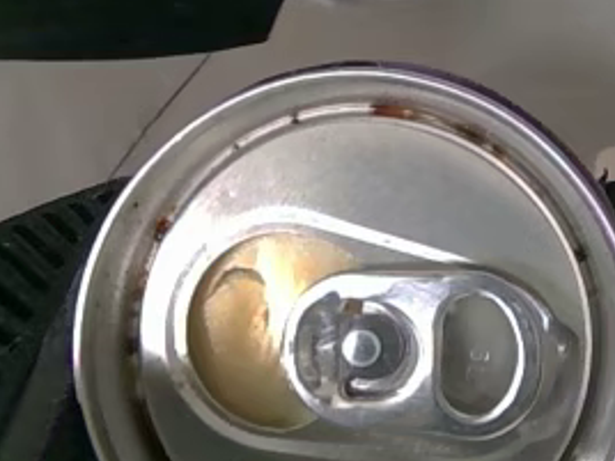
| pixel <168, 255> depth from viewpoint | 93mm. |
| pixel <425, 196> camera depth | 89mm. |
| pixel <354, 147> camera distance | 90mm. |
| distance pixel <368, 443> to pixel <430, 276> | 17mm. |
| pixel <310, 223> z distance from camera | 91mm. |
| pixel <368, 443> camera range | 88mm. |
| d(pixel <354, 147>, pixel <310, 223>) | 9mm. |
